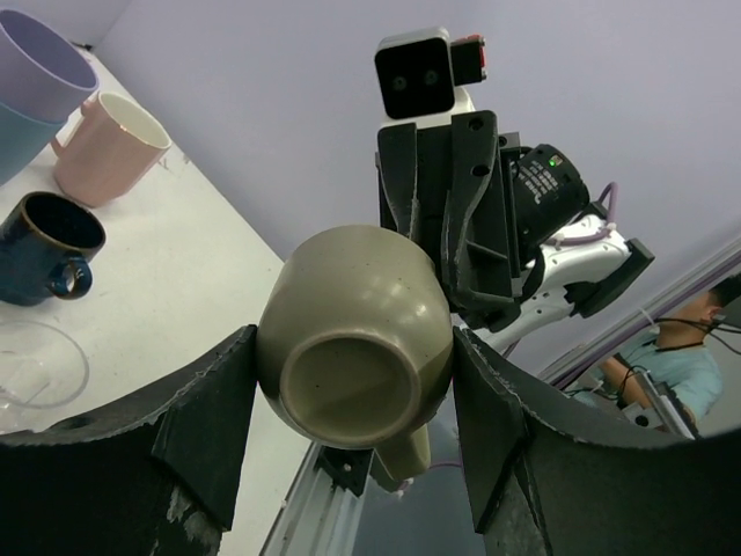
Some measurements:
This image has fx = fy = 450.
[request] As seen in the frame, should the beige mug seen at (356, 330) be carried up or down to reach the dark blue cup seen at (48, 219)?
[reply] up
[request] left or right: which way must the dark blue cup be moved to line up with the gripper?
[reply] right
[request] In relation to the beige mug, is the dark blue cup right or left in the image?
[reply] left
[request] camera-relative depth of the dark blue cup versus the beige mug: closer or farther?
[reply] farther
